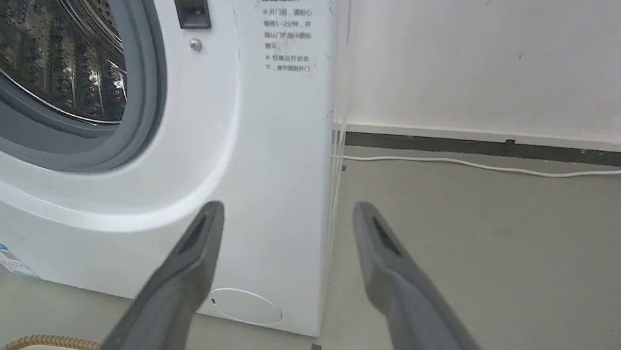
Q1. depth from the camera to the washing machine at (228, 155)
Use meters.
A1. 0.27

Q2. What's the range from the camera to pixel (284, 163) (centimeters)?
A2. 27

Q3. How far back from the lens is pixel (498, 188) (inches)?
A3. 30

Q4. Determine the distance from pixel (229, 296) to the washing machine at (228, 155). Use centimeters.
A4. 26

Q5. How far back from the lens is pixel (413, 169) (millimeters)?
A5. 826

